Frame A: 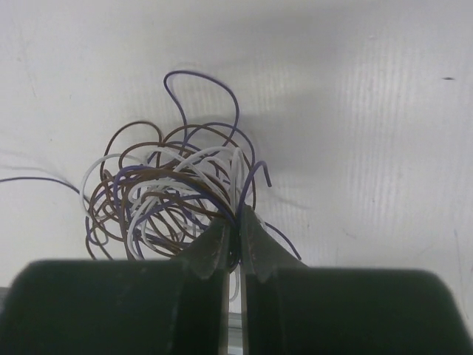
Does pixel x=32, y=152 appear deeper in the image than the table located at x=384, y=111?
Yep.
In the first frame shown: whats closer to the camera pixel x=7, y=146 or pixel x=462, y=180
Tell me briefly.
Pretty sure it's pixel x=462, y=180.
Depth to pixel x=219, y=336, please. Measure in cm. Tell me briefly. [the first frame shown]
Depth: 7.3 cm.
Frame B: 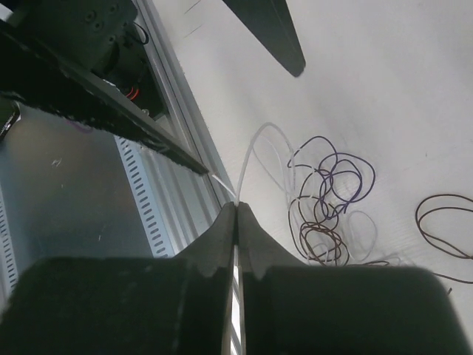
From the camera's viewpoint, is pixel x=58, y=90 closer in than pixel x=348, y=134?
Yep.
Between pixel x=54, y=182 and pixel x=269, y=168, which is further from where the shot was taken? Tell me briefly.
Pixel x=54, y=182 is the farther one.
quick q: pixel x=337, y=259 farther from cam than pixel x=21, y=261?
Nope.
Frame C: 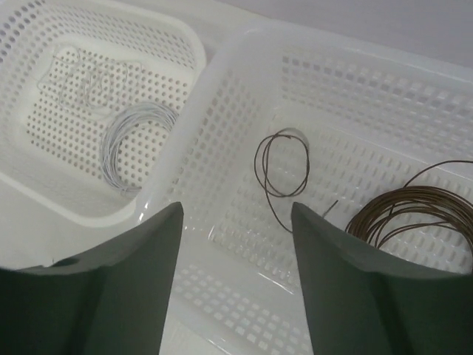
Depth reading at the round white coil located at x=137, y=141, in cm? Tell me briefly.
It's 39.0 cm away.
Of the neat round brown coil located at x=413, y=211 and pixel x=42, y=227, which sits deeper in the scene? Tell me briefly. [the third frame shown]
Pixel x=42, y=227 sits farther back.
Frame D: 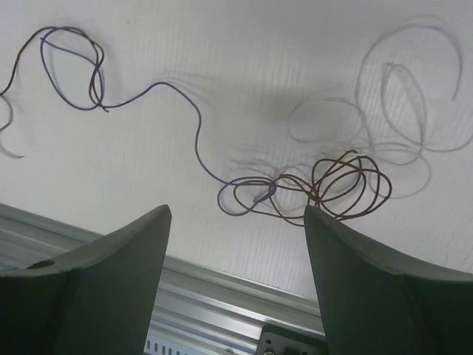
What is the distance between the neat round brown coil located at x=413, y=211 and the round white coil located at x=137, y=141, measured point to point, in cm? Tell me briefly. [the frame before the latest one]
approx 33.9 cm
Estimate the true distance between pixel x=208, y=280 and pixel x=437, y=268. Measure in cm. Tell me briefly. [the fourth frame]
It comes to 28.3 cm.
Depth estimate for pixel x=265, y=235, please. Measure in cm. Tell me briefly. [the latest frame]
28.9 cm.
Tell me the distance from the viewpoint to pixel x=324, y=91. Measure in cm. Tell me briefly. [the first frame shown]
Approximately 18.7 cm.
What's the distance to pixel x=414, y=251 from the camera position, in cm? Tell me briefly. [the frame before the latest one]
It's 28.5 cm away.
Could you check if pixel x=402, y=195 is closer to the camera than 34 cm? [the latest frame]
Yep.
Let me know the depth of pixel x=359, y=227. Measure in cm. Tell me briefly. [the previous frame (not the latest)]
The depth is 29.3 cm.
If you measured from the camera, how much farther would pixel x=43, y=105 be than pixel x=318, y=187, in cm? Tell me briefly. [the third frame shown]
Pixel x=43, y=105 sits 12.2 cm further back.
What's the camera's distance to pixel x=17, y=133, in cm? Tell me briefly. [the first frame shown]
Pixel x=17, y=133 sits about 25.4 cm away.
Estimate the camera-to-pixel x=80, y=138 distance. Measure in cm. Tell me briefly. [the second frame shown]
Maybe 54.0 cm.
